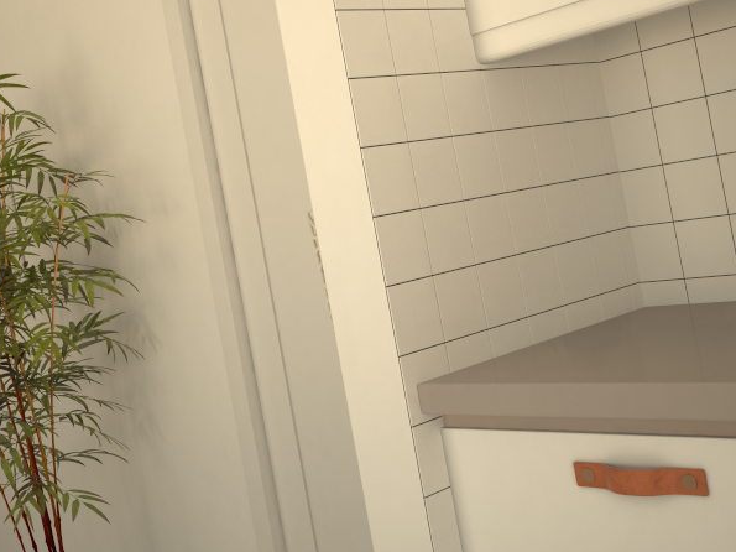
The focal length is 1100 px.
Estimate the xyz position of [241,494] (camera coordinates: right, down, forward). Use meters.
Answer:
(-0.33, 0.56, 2.85)

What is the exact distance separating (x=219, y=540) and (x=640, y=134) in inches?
65.3

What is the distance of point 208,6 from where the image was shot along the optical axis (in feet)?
8.77

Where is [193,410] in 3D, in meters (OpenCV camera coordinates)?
(-0.47, 0.36, 2.94)

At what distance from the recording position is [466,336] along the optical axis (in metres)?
1.61

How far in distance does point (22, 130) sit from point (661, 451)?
8.46 feet

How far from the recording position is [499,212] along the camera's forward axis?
5.54 feet

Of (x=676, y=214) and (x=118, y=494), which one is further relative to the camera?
(x=118, y=494)

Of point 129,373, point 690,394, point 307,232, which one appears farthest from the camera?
point 129,373

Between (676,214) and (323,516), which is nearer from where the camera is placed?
(676,214)

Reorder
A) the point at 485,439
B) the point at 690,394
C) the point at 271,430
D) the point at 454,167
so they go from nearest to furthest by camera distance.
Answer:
1. the point at 690,394
2. the point at 485,439
3. the point at 454,167
4. the point at 271,430

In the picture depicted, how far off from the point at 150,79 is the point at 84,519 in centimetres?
146

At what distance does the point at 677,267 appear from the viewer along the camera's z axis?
1.89 m

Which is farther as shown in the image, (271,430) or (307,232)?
(271,430)

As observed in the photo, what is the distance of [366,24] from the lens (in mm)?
1522

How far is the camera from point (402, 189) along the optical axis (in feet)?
5.07

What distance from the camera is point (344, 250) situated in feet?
5.09

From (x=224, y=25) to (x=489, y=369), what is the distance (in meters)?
1.43

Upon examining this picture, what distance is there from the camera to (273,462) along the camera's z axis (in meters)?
2.78

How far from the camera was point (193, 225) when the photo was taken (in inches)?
111

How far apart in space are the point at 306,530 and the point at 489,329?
1.26 meters

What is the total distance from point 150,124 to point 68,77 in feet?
1.40

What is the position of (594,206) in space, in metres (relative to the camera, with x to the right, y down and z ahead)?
(0.37, -0.12, 1.87)
